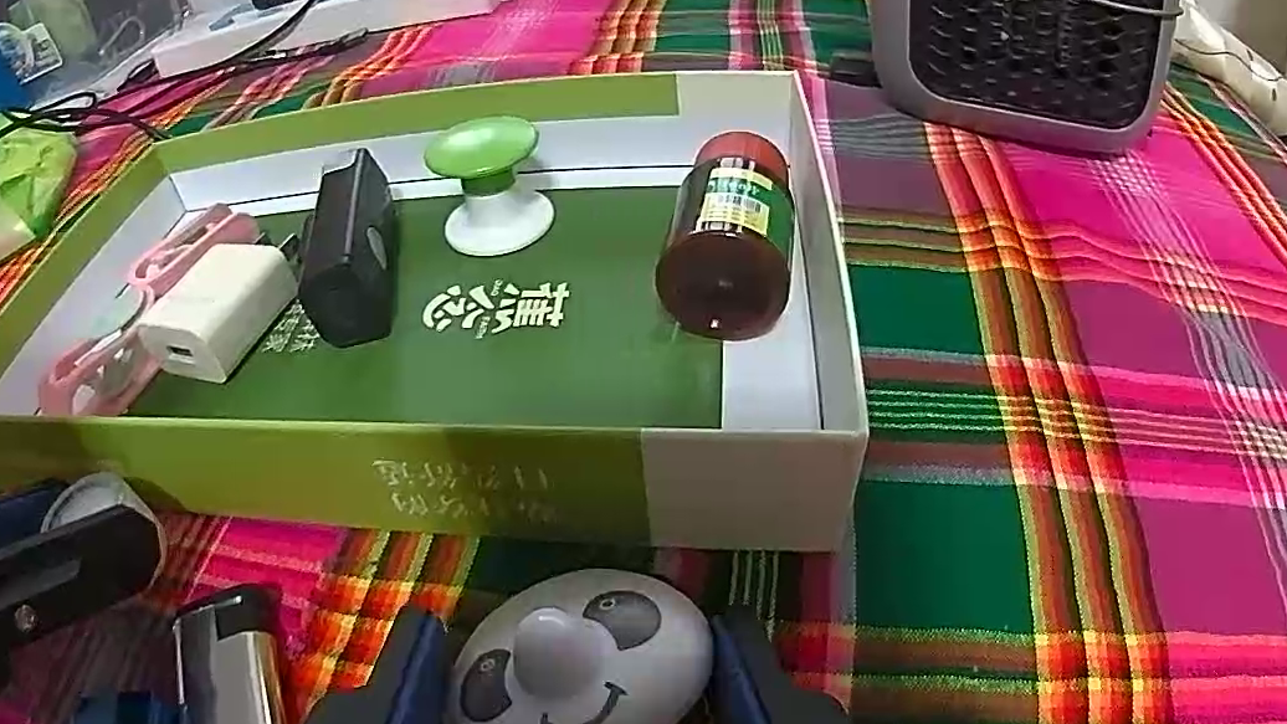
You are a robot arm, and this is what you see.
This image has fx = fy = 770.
What's the minimum gripper opening that fits around the brown red-capped bottle? Use metres.
0.028 meters.
Camera distance of the brown red-capped bottle? Use metres.
0.163 meters.
